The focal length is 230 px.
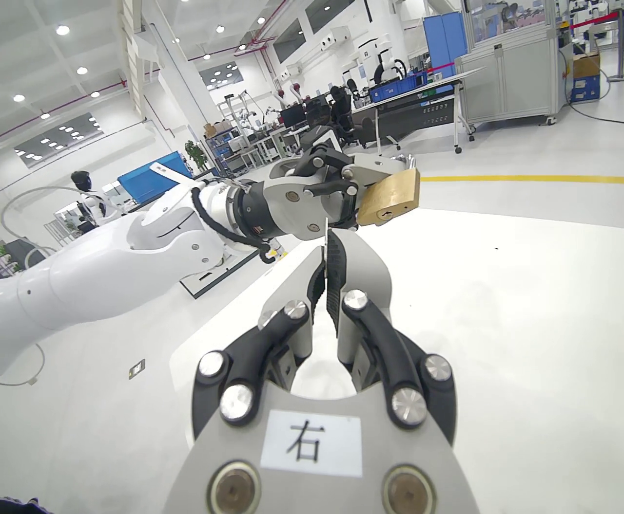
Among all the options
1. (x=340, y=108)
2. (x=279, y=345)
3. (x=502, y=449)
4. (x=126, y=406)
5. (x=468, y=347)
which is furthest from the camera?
(x=340, y=108)

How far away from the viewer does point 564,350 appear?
0.710 feet

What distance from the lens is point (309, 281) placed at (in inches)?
3.86

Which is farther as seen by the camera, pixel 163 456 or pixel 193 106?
pixel 193 106

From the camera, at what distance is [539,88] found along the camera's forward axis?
2122mm

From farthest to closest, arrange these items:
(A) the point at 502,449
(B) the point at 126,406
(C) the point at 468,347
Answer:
(B) the point at 126,406 > (C) the point at 468,347 > (A) the point at 502,449

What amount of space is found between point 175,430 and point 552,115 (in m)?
4.005

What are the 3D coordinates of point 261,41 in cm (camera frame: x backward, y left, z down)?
(-574.2, 144.5, -516.1)

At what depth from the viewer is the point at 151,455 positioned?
3.391ft

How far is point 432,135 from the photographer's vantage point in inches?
126.31

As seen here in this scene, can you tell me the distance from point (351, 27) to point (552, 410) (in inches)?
268.78

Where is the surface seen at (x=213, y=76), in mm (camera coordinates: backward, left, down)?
(-5428, 2505, -4028)

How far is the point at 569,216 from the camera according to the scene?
121.5 centimetres

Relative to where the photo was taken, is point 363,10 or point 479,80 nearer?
point 479,80

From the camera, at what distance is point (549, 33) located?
5.979 feet

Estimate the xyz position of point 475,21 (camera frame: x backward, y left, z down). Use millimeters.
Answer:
(-2270, -1665, -2332)

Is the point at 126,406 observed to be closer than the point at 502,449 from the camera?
No

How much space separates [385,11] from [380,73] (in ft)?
7.087

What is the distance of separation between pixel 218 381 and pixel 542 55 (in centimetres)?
336.5

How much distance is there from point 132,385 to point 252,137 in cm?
500.5

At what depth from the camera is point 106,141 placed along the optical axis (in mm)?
4464

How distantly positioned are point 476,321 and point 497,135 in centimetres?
298.2

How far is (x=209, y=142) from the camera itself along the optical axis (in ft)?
15.575
